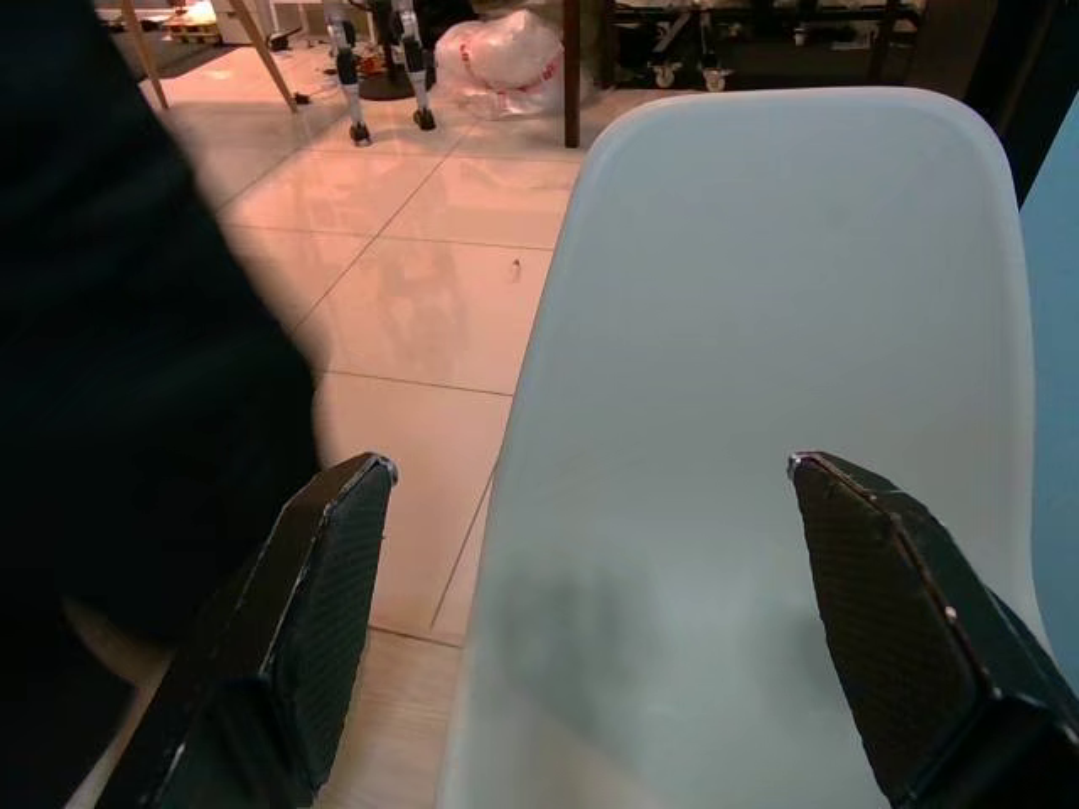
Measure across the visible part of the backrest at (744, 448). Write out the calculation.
Physical size ≈ 31.3 cm
Edge pixels: (501, 448), (1034, 448)
Apparent size = 1034 - 501 = 533 px
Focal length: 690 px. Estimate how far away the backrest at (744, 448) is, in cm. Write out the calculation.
Distance = focal length · physical size / apparent size = 690 · 31.3 / 533 = 40.5 cm
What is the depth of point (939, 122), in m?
0.363
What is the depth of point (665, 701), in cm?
47.0
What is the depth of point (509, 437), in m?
0.444
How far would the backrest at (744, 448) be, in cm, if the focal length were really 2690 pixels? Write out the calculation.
Distance = focal length · physical size / apparent size = 2690 · 31.3 / 533 = 158.0 cm
